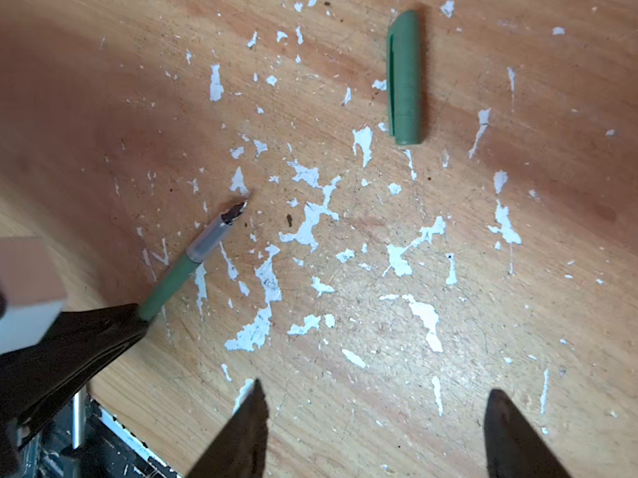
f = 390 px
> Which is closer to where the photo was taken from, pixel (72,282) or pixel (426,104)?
pixel (426,104)
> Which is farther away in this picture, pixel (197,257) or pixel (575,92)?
pixel (197,257)
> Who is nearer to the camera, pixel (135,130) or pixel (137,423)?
pixel (135,130)
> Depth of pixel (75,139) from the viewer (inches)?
11.4
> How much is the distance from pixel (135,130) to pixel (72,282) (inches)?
4.7
